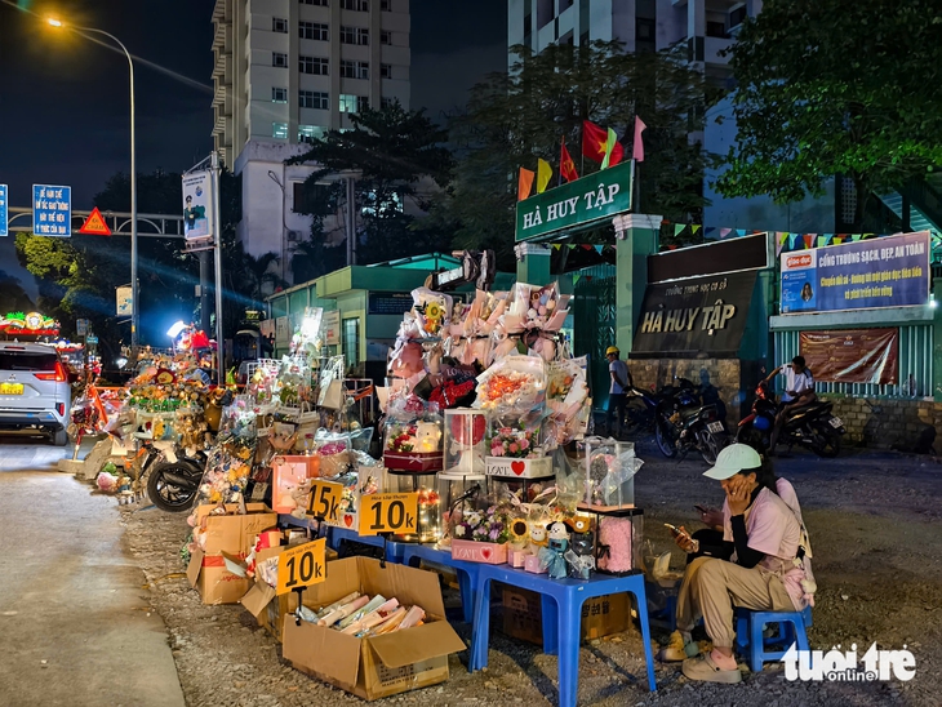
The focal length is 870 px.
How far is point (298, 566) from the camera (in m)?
4.96
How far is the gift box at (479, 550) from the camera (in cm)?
490.2
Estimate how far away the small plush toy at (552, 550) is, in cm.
454.3
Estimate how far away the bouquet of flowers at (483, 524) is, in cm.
500.0
